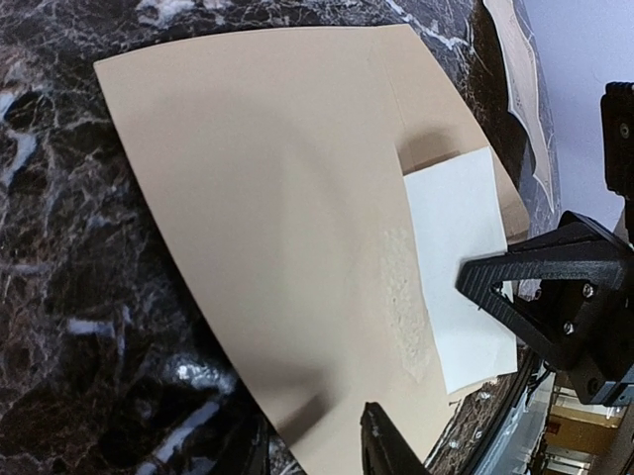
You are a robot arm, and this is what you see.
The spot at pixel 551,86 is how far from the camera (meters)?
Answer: 0.462 m
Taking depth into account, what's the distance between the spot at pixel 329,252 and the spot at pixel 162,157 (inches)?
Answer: 2.2 in
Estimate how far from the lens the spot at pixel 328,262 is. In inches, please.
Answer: 4.0 in
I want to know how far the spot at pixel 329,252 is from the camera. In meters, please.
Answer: 0.103 m
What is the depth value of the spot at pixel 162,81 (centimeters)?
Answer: 7.0 cm
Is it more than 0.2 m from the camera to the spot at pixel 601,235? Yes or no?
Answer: no
